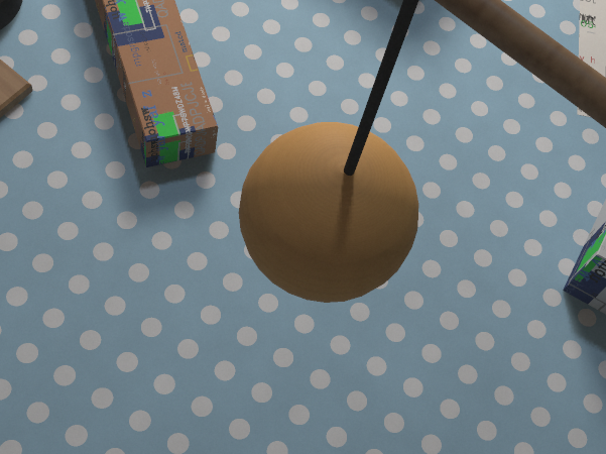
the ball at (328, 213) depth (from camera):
14.0 inches.
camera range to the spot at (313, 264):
14.2 inches.
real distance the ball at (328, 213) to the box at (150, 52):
16.1 inches.
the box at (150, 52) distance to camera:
28.8 inches.
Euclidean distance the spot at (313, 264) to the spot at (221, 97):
16.7 inches.
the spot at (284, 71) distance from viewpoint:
30.8 inches.
